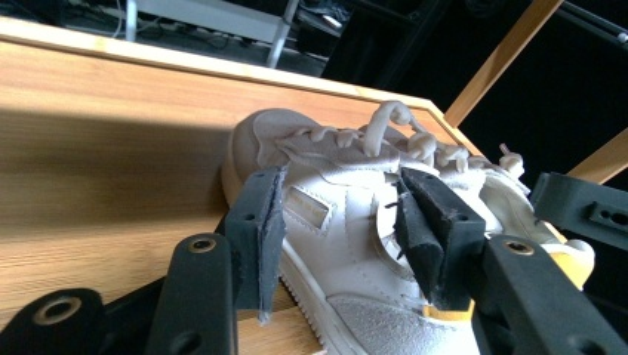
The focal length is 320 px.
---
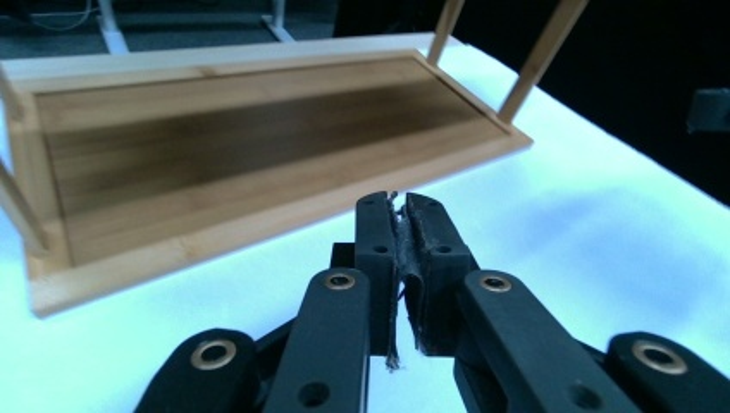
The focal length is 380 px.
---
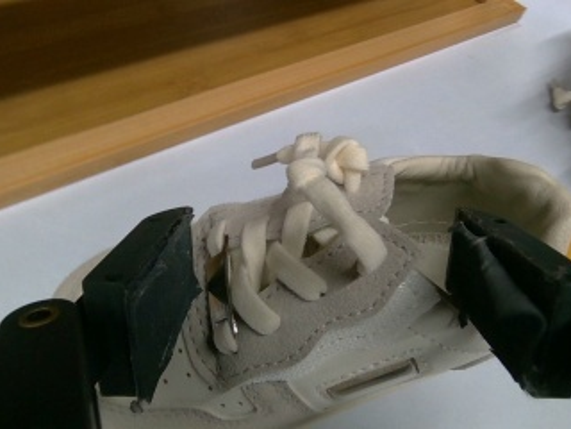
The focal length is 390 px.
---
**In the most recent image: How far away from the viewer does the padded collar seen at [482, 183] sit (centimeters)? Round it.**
10 cm

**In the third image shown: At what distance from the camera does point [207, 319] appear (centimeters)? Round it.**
9 cm

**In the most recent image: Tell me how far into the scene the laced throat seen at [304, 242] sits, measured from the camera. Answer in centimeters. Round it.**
9 cm

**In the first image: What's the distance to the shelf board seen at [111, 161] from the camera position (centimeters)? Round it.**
16 cm

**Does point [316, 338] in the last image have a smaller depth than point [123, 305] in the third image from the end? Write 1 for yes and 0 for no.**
0

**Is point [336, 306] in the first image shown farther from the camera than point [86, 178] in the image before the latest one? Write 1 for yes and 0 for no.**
0

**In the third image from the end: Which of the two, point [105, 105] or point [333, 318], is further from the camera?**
point [105, 105]

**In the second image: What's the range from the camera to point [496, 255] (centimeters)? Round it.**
31 cm

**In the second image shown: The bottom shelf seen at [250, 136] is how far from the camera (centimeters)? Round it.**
33 cm

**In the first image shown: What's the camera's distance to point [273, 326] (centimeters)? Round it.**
13 cm

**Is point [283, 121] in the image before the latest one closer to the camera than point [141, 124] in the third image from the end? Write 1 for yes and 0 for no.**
0

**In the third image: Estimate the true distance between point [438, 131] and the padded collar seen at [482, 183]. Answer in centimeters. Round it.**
12 cm

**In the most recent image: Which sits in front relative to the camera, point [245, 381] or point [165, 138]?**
point [245, 381]

